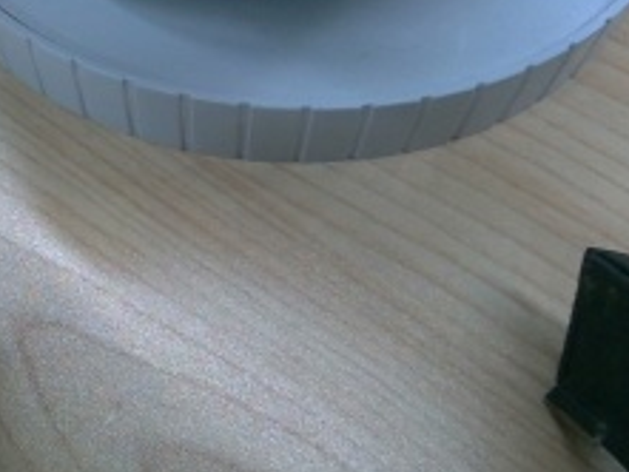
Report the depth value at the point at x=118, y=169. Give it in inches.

4.3

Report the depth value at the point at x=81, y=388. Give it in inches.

3.5

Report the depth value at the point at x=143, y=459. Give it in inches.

3.4

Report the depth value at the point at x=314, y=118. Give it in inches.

4.1

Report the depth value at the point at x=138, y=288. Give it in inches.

3.9

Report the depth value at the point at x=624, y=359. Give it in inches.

3.2

